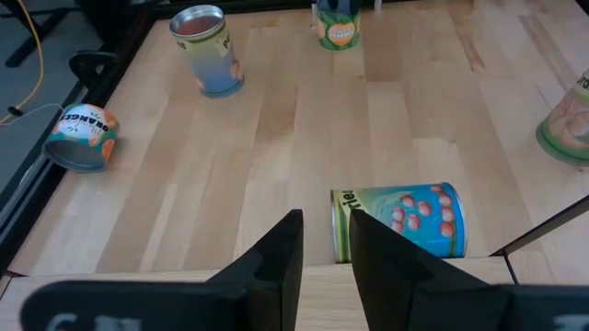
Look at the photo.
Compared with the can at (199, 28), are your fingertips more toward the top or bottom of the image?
The fingertips are nearer the bottom of the image than the can at (199, 28).
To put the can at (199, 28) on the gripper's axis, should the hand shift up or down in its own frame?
Shift up.
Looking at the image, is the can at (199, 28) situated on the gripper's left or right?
Going by the photo, left.
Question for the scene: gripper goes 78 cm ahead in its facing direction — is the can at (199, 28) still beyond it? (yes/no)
no
